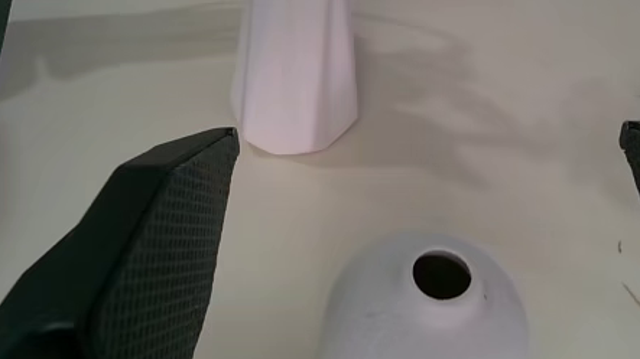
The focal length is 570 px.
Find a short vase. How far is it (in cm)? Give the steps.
Position in the image: (422, 339)
Edge pixels: (321, 336), (528, 336)
Apparent size = 528 − 321 = 207 px
Actual size ≈ 6.5 cm
Depth = focal length × actual size ÷ apparent size = 570 × 6.5 ÷ 207 = 17.9 cm
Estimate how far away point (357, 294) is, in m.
0.18
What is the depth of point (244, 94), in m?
0.32
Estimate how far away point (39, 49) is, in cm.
37.9
